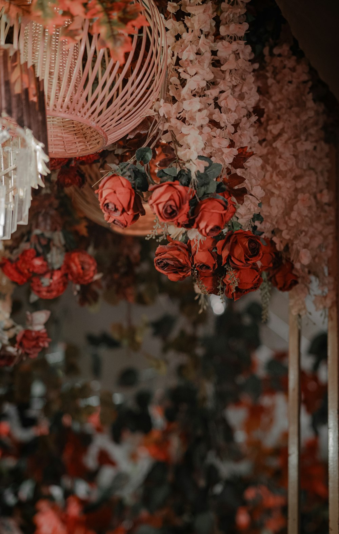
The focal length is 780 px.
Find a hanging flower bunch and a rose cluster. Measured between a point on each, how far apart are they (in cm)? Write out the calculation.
Hanging flower bunch: at (296, 174), depth ≈ 146.1 cm
Rose cluster: at (225, 264), depth ≈ 117.8 cm
Gap across the image ≈ 22.8 cm
Depth gap = 146.1 − 117.8 = 28.3 cm
Distance = √(gap across the image² + depth gap²) = √(22.8² + 28.3²) = 36.3 cm
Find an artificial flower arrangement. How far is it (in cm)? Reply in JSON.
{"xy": [195, 225], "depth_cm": 109.0}
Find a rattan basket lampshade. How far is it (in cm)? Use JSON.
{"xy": [93, 206], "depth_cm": 148.2}
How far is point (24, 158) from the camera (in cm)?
100.0
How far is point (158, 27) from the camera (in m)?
1.163
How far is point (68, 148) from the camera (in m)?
1.235
